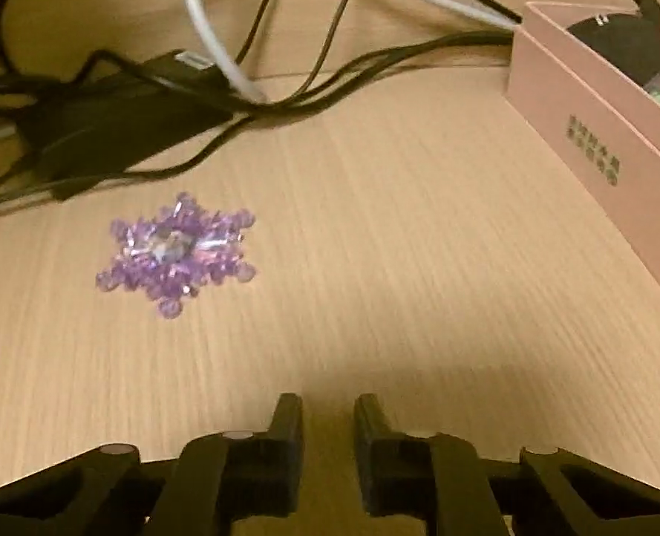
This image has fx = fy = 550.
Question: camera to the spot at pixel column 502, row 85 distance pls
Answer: Around 34.5cm.

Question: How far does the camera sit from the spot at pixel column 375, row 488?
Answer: Around 9.7cm.

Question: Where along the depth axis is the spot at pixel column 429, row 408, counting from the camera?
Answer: Around 17.8cm.

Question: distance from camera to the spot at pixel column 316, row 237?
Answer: Around 23.7cm.

